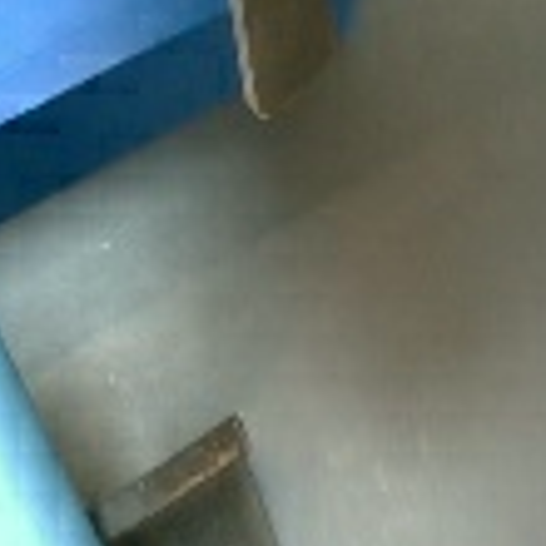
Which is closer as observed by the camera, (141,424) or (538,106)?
(141,424)

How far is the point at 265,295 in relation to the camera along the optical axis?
0.24 metres

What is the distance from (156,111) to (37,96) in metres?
0.04

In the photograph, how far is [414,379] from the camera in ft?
0.80

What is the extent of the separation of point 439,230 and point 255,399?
2.84 inches

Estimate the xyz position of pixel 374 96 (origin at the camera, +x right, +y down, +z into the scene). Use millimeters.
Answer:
(34, -43, 256)

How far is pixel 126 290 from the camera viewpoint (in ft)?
0.80

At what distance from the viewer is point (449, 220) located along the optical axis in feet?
0.82

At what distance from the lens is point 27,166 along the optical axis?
221mm

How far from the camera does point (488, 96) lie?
258mm

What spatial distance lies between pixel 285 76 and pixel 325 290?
104 millimetres

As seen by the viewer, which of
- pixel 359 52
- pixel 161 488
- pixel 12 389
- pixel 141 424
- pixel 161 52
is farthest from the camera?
pixel 359 52

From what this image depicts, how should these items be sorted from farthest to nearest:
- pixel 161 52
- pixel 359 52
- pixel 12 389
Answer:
pixel 359 52
pixel 161 52
pixel 12 389

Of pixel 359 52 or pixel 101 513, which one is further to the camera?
pixel 359 52

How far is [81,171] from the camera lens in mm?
242

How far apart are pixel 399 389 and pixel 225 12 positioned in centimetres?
9.9

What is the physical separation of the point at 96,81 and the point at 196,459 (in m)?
0.08

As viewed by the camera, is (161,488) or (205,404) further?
(205,404)

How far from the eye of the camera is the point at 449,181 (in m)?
0.25

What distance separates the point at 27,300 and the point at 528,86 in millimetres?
168

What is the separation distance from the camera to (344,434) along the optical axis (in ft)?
0.79

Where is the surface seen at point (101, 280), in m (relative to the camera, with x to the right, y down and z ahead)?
(-0.050, 0.002, 0.242)

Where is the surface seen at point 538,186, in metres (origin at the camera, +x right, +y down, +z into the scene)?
(0.090, -0.022, 0.255)
